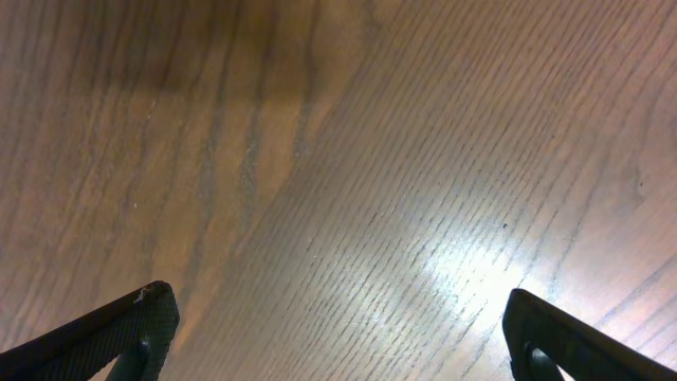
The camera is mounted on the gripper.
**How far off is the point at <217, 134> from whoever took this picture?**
17.6 centimeters

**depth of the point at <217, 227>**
18.8 centimeters

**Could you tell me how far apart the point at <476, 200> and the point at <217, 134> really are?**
14.4 centimeters

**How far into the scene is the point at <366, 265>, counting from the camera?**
19.7 centimeters

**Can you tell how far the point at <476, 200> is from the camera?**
19.0 centimeters

